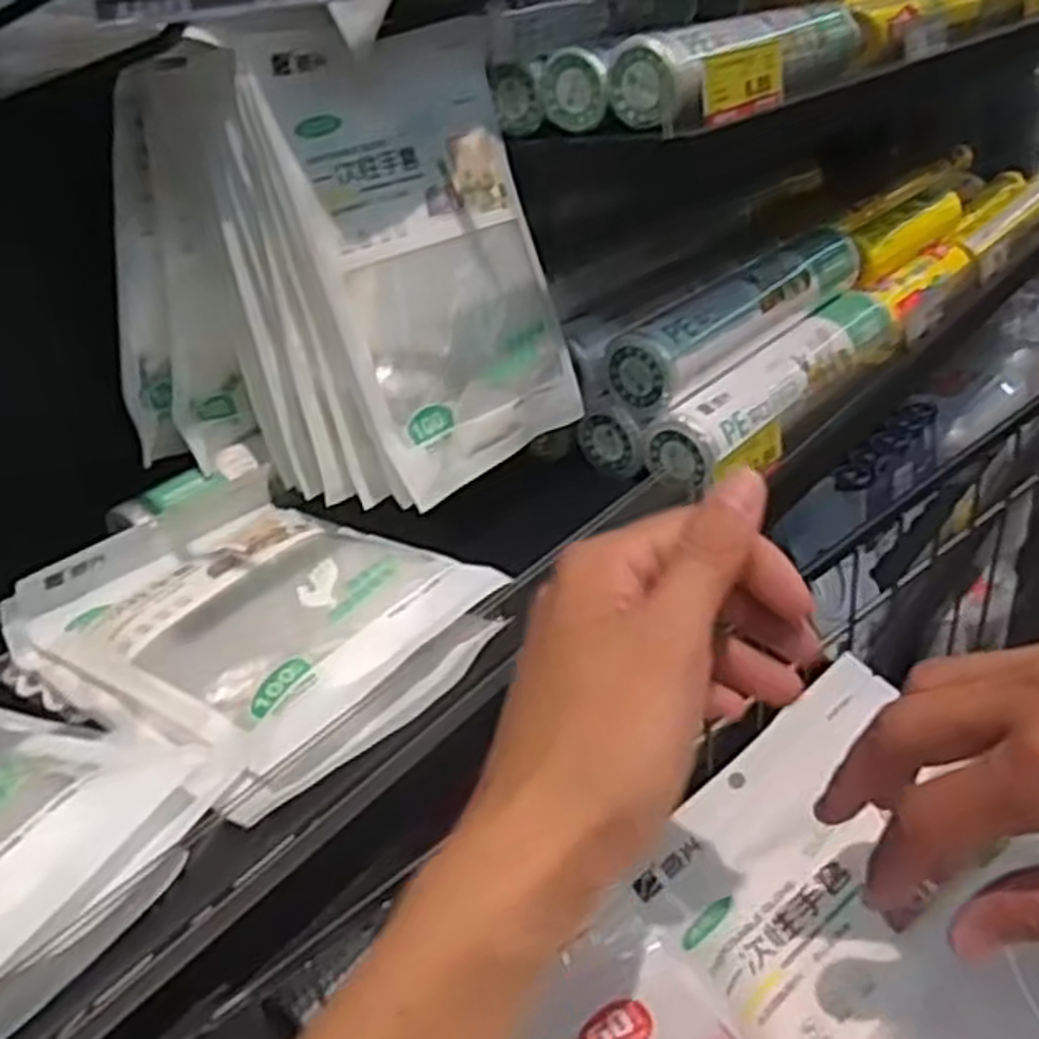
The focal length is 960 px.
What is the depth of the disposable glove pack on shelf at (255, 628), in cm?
51.2
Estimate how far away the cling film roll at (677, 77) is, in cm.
63.7
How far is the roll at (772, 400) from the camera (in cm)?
74.6
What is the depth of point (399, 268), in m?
0.555
